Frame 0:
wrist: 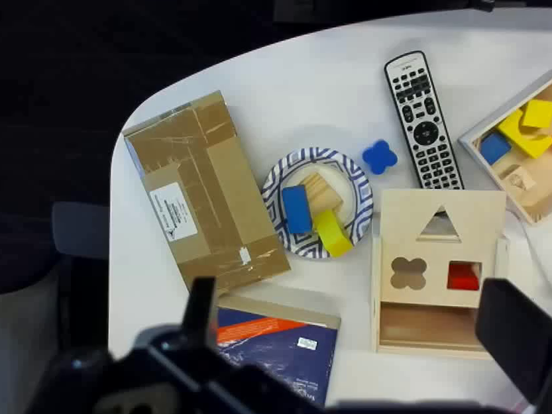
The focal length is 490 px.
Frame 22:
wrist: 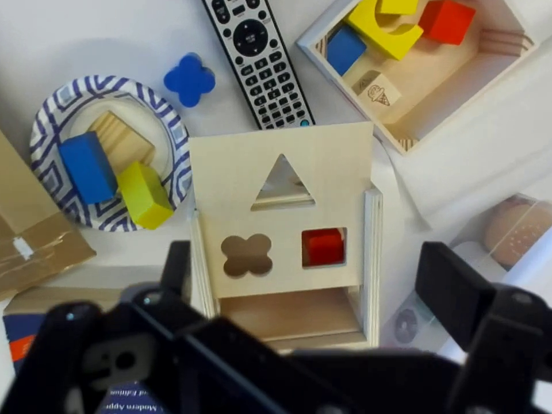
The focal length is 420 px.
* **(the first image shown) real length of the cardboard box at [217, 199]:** 25.2 cm
